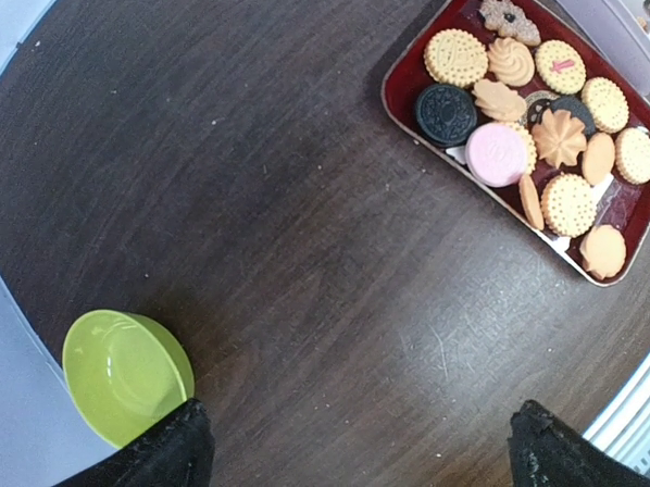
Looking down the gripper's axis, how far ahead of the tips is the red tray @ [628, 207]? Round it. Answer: Approx. 18 centimeters.
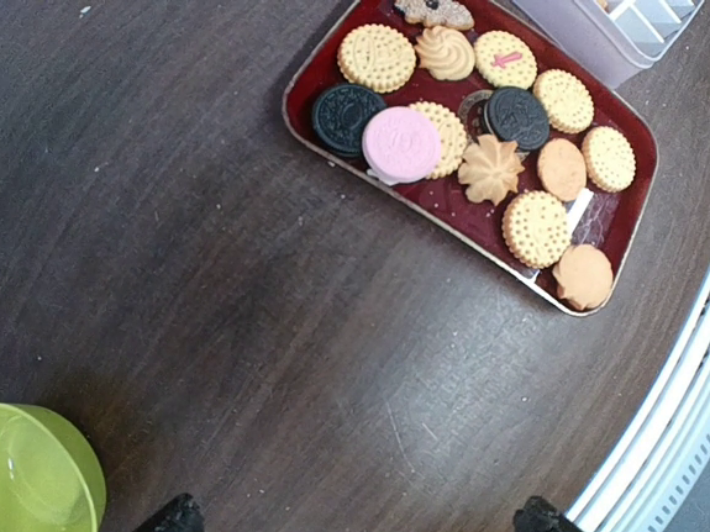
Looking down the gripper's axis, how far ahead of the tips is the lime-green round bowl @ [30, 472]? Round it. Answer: Approx. 8 centimeters.
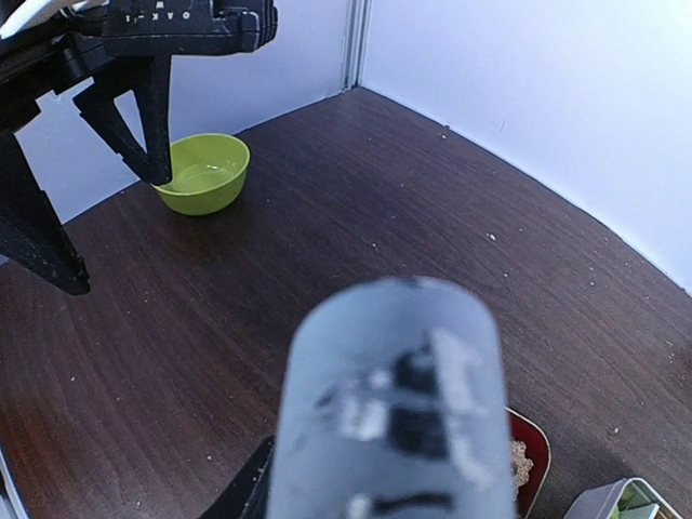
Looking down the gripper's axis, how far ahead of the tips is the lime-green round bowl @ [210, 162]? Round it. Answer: Approx. 35 centimeters.
